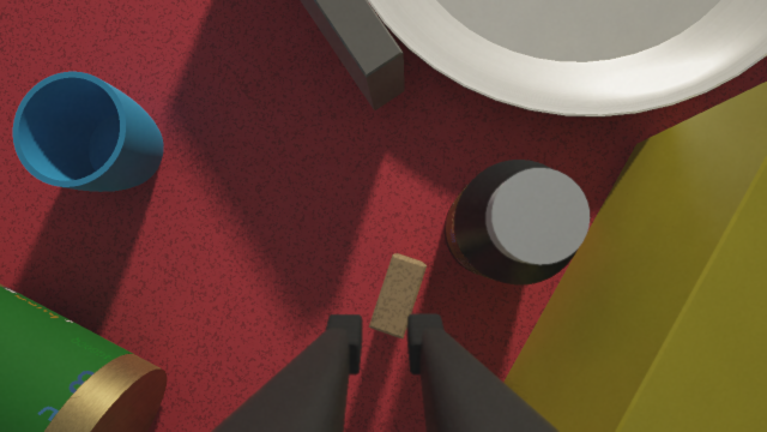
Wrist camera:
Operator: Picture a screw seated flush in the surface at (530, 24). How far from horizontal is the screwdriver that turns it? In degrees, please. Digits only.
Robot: 90
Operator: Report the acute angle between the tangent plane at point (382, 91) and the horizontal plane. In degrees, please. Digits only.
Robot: 90
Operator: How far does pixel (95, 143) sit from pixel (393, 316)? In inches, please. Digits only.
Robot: 7.8
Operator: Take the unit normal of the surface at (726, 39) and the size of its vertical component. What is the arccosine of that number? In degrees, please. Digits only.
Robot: 24
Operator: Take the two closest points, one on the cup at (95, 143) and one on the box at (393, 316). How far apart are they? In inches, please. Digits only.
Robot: 5.1
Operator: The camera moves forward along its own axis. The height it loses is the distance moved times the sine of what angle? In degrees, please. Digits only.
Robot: 85
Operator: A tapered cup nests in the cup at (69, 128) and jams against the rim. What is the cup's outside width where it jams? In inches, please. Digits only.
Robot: 1.8
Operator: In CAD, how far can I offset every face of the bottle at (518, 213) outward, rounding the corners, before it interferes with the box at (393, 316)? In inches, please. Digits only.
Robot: 0.6
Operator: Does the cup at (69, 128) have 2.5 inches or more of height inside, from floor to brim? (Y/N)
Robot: N.
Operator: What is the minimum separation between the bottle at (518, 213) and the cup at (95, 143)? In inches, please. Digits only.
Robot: 5.8
